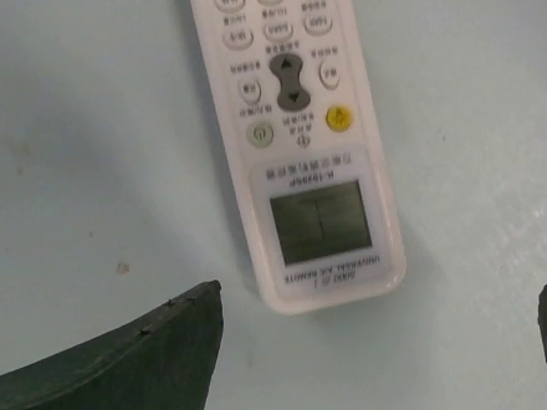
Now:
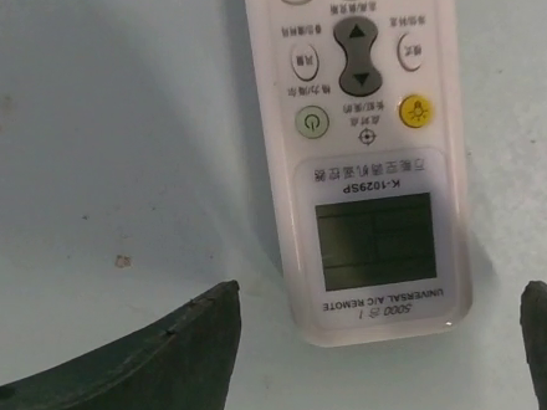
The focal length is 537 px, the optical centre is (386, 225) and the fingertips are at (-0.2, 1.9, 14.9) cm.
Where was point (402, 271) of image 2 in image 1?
[344, 244]
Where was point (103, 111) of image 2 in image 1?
[99, 149]
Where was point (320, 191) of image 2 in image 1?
[272, 187]
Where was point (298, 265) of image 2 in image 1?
[261, 247]
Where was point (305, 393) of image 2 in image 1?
[281, 368]
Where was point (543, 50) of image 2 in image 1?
[441, 66]
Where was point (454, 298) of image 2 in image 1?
[389, 264]
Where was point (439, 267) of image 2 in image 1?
[373, 238]
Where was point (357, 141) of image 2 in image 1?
[296, 145]
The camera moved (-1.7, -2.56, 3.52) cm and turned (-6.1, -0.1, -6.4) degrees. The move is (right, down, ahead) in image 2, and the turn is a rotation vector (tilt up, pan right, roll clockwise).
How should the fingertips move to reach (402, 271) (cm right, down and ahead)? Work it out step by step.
Same point in image 1: (344, 244)
Lens distortion: small
Corrected for the turn = (344, 244) rotated by (6.1, 0.1, 6.4) degrees = (346, 182)
Shift in y = 182 - 271 = -89 px
Pixels from centre = 182 - 225 = -43 px
Depth = (focal length * move down - pixels from centre * move ahead) / shift = (537 * (-2.56) - (-43) * 3.52) / (-89) = (-1374.72 - (-151.36)) / (-89) = -1223.36 / (-89) = 13.7 cm
Right of the camera = (x - centre x) * depth / focal length = (402 - 386) * 13.7 / 537 = 0.4 cm
Down from the camera = (y - centre y) * depth / focal length = (271 - 225) * 13.7 / 537 = 1.2 cm
Offset = (right, down, depth) - fingertips = (0.4, 1.2, 13.7) - (-0.2, 1.9, 14.9) = (0.6, -0.7, -1.2) cm
If I closed now, would that point be between the fingertips? maybe
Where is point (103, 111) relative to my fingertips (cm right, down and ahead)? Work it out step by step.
Same point in image 1: (99, 149)
Lens distortion: small
Corrected for the turn = (99, 149) rotated by (6.1, 0.1, 6.4) degrees = (107, 57)
Shift in y = 57 - 111 = -54 px
Pixels from centre = 57 - 225 = -168 px
Depth = (focal length * move down - pixels from centre * move ahead) / shift = (537 * (-2.56) - (-168) * 3.52) / (-54) = (-1374.72 - (-591.36)) / (-54) = -783.36 / (-54) = 14.5 cm
Right of the camera = (x - centre x) * depth / focal length = (103 - 386) * 14.5 / 537 = -7.6 cm
Down from the camera = (y - centre y) * depth / focal length = (111 - 225) * 14.5 / 537 = -3.1 cm
Offset = (right, down, depth) - fingertips = (-7.6, -3.1, 14.5) - (-0.2, 1.9, 14.9) = (-7.4, -5.0, -0.4) cm
If I closed now, would that point be between the fingertips? no
